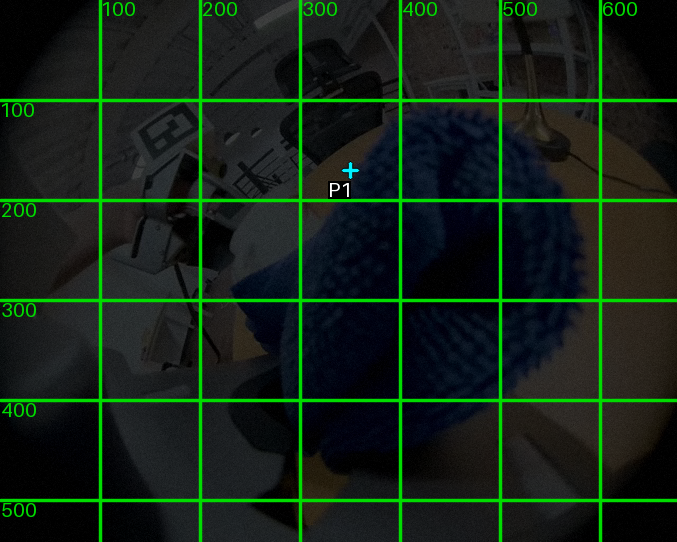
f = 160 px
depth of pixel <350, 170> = 35.4 centimetres
